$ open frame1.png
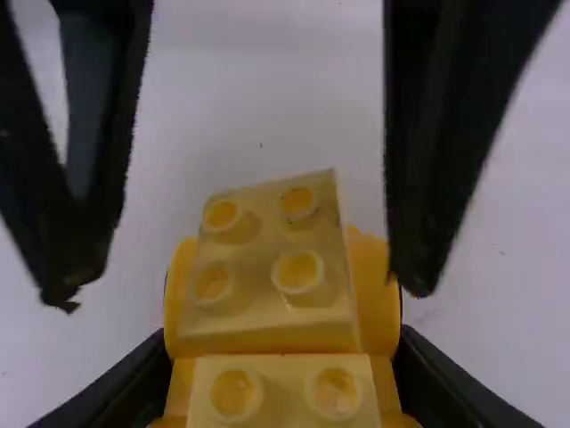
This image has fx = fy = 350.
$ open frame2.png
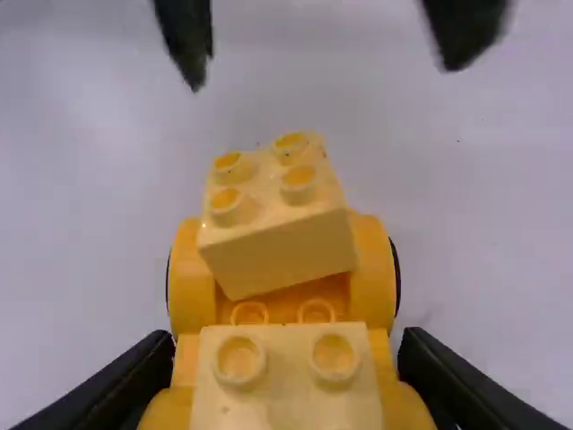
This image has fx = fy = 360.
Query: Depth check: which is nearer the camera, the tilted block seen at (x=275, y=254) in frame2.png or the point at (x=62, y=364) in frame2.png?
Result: The tilted block seen at (x=275, y=254) in frame2.png is closer.
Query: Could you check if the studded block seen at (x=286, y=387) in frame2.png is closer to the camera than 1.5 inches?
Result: Nope
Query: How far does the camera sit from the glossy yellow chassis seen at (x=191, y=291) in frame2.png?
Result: Estimated at 3 inches.
